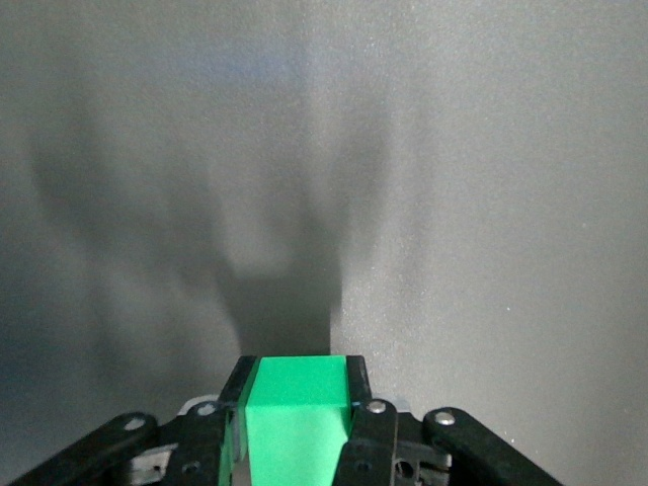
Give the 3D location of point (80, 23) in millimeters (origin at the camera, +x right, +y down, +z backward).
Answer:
(-88, -80, -139)

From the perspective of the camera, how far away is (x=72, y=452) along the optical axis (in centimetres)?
9.8

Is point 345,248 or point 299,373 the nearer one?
point 299,373

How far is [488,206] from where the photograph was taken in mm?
168

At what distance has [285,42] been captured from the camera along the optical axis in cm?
14.4

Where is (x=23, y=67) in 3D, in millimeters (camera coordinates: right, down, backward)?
(-110, -66, -142)

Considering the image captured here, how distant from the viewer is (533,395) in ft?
0.662

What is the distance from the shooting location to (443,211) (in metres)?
0.168

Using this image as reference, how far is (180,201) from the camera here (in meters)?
0.161

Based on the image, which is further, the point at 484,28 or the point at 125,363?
the point at 125,363

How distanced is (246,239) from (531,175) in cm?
12.3

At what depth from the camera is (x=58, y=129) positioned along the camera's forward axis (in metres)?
0.149

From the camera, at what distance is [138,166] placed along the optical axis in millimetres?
155

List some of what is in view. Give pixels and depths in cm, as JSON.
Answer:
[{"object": "green cube", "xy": [294, 410], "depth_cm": 12.4}]

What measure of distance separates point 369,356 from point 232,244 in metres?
0.084

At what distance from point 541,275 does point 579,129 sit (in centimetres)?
6.5

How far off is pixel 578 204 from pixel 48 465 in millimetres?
205

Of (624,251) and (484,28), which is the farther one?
(624,251)
